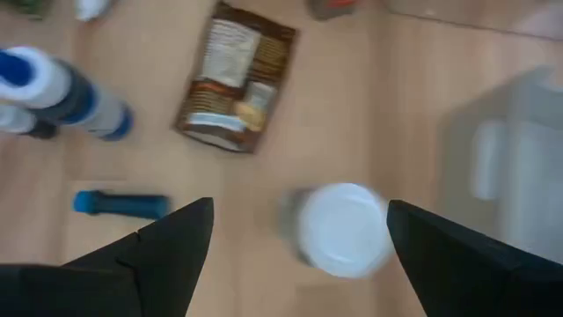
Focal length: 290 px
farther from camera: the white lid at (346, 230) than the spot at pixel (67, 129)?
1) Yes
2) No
2) No
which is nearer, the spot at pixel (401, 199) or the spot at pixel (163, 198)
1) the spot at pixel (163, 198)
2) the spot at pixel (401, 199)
1) the spot at pixel (163, 198)
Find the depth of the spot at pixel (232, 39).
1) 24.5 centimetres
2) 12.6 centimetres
1) 24.5 centimetres
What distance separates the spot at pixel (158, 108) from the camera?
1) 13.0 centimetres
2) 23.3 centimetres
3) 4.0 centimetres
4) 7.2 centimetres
2) 23.3 centimetres
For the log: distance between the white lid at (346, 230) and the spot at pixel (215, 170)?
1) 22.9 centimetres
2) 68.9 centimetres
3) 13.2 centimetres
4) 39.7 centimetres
3) 13.2 centimetres
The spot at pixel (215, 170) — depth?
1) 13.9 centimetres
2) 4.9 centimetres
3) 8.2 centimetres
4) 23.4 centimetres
4) 23.4 centimetres
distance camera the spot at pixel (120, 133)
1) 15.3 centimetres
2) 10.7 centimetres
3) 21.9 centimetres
3) 21.9 centimetres
